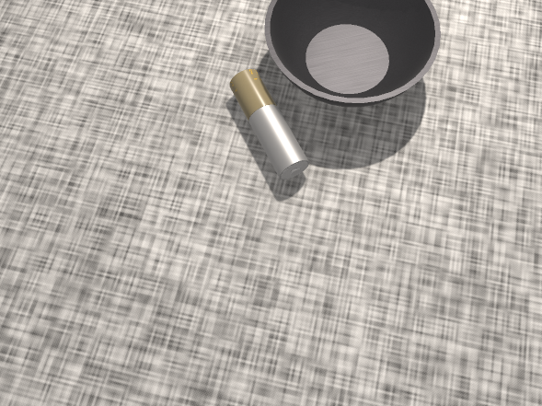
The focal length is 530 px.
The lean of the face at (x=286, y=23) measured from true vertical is 32 deg.
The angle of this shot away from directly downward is 20 deg.
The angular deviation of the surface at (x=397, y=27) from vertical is 43 deg.
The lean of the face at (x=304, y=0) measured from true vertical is 31 deg.
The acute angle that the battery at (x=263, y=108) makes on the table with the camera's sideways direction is 64 deg.
